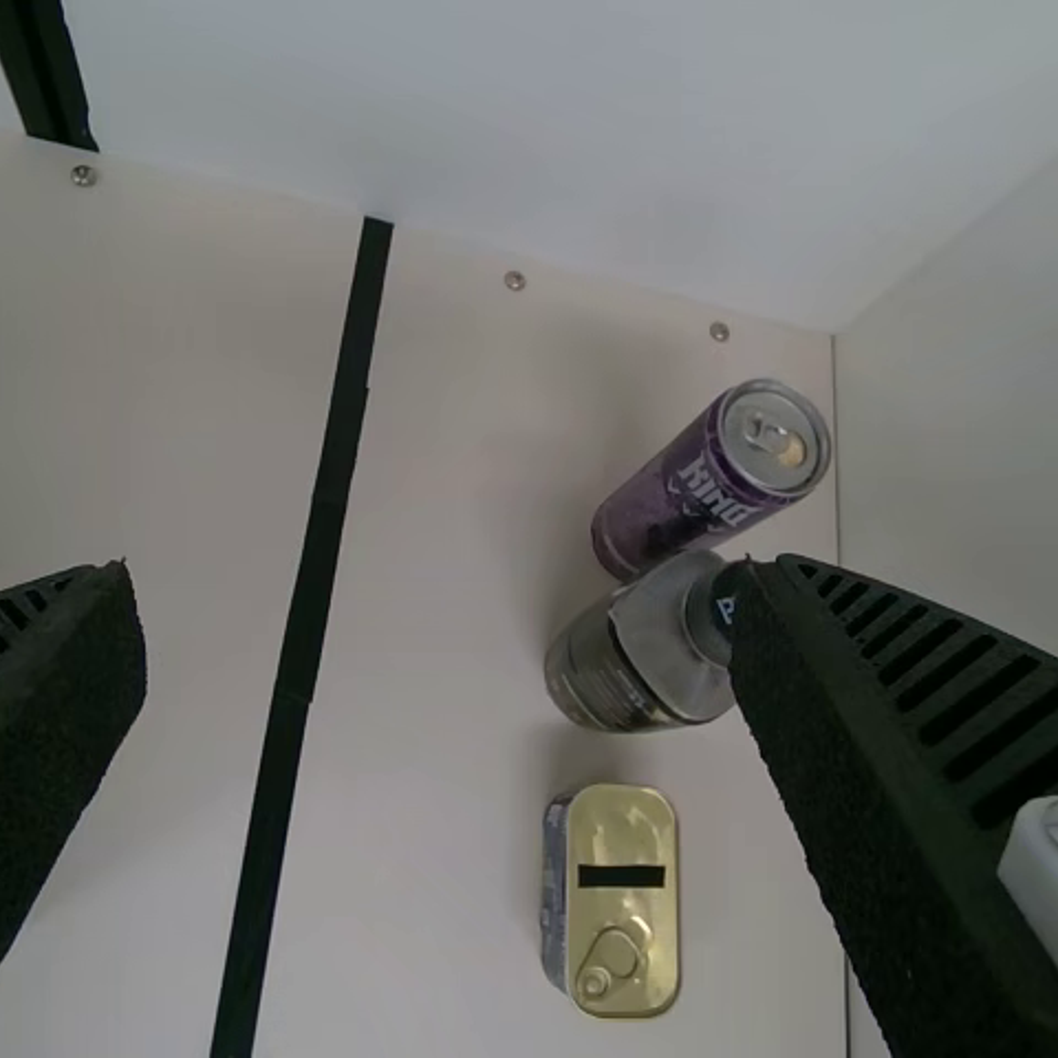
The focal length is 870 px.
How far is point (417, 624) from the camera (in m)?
0.46
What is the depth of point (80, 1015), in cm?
36.9
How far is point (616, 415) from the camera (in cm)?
52.9
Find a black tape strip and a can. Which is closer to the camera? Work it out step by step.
Black tape strip: pixel (29, 34), depth ~ 42.7 cm
Can: pixel (754, 452), depth ~ 36.3 cm
Comparison: 36.3 < 42.7
Closer to the camera: can
